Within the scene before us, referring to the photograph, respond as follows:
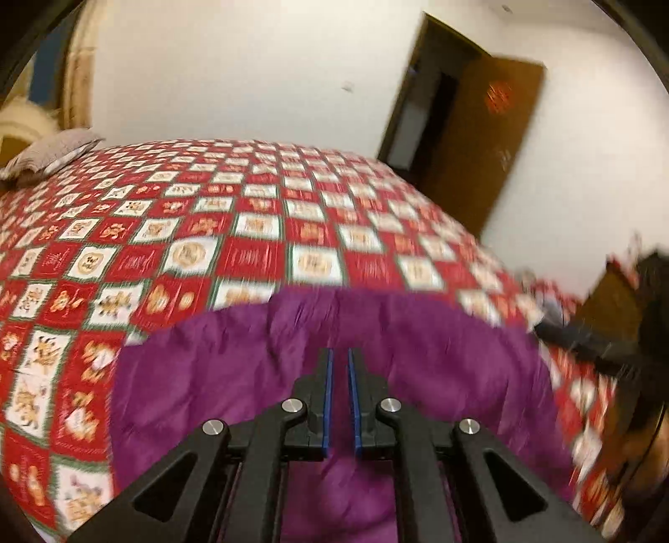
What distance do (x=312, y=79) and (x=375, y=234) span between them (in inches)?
71.05

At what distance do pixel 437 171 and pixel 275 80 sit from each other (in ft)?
6.043

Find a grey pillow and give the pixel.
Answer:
[50, 153]

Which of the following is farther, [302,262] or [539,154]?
[539,154]

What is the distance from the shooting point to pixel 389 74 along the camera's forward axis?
1.604m

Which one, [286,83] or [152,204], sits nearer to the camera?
[152,204]

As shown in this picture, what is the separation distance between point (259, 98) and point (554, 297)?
8.335 feet

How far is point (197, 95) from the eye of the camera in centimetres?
128.3

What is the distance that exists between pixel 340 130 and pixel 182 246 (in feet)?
6.581

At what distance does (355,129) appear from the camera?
6.289ft

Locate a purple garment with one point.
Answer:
(418, 355)

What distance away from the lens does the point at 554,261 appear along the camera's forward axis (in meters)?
1.434

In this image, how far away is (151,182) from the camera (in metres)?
0.508

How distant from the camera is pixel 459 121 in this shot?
199.3 cm

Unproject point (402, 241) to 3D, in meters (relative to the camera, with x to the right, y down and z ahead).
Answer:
(0.144, -0.105, 0.551)

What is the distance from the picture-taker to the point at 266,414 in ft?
0.248

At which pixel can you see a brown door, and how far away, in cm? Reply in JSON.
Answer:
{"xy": [481, 138], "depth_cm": 181.0}

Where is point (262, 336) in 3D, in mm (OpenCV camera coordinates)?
(-72, 46, 244)

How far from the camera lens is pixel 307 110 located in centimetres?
168.1

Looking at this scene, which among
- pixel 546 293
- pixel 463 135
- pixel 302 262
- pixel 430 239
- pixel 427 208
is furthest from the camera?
pixel 463 135
